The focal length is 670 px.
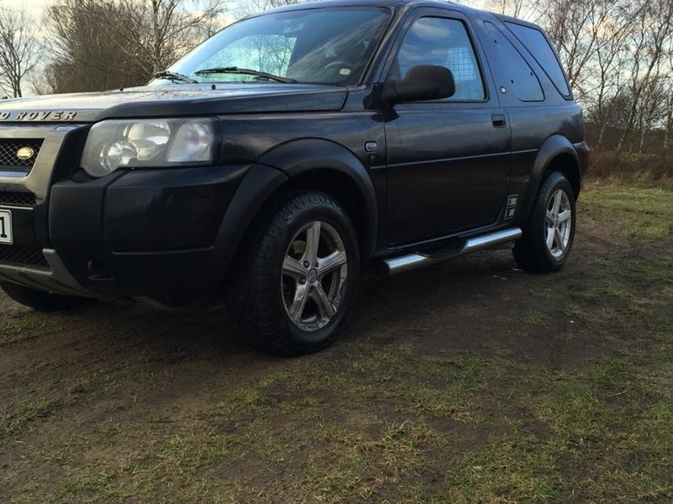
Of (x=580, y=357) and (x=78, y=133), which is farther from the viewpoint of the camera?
(x=580, y=357)

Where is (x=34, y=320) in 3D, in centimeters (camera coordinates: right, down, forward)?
(-179, 41, 407)

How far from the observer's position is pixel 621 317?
414cm

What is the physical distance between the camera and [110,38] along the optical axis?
24.7m

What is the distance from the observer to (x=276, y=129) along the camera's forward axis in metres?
3.05

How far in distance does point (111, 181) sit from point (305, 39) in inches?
68.9

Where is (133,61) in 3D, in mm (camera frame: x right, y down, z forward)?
(-7028, -6632, 23714)

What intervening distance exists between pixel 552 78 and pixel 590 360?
3.02 m

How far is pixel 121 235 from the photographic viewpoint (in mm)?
2717

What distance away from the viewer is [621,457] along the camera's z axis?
7.56 ft

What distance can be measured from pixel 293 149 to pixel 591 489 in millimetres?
1881

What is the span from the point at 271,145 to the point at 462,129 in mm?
1612

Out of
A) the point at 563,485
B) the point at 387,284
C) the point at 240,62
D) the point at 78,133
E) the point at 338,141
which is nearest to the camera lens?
the point at 563,485

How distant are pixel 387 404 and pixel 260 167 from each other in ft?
3.79

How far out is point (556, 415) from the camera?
2.64 metres

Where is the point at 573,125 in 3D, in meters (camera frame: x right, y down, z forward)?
(2.01, -1.07, 5.58)

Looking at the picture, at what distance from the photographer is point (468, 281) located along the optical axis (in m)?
5.13

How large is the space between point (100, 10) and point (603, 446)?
25762 mm

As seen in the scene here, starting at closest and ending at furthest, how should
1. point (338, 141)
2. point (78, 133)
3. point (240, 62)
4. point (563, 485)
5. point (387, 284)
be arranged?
point (563, 485), point (78, 133), point (338, 141), point (240, 62), point (387, 284)

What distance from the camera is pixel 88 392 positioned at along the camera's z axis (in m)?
2.95

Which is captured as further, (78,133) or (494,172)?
(494,172)

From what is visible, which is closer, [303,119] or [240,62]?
[303,119]

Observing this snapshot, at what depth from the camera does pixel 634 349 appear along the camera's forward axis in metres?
3.50
